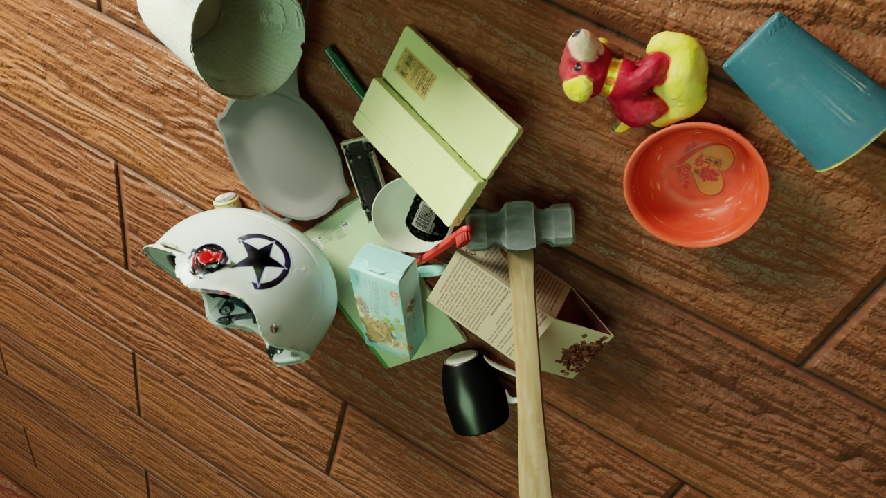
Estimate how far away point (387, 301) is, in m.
0.828
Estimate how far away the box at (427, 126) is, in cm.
68.3
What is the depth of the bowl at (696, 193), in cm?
61.5
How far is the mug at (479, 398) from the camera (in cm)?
88.6
